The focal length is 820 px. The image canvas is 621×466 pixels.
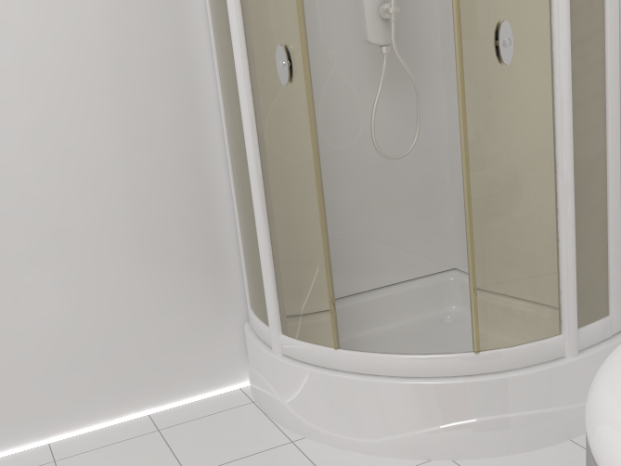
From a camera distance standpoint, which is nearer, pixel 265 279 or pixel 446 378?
pixel 446 378

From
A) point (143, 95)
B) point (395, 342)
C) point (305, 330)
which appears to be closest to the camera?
point (305, 330)

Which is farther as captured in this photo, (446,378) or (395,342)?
(395,342)

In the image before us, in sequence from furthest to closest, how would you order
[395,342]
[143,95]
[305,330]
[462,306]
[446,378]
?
[462,306] > [395,342] > [143,95] > [305,330] > [446,378]

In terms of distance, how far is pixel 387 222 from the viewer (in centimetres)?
303

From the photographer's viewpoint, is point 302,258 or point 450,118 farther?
point 450,118

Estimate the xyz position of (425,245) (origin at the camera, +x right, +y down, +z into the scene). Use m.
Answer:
(0.44, 0.05, 3.12)

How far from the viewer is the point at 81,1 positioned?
247cm

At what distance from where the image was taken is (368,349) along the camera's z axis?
9.37 ft

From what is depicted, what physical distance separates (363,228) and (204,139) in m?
0.68

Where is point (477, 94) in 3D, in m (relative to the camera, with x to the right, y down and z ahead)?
(0.42, -0.35, 2.08)

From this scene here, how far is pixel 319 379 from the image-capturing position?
2415 mm

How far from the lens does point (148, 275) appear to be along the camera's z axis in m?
2.71

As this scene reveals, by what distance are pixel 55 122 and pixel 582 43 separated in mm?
1532

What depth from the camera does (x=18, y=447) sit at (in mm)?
2635

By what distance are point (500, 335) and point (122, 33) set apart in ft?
4.74

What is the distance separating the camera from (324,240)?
229 cm

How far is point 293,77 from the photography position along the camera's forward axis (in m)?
2.22

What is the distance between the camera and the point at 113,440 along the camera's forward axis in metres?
2.63

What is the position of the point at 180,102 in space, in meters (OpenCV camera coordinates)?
(-0.42, -0.42, 2.65)

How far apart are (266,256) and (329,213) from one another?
1.68ft

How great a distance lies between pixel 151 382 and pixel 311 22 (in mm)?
1329

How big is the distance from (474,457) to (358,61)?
138 cm
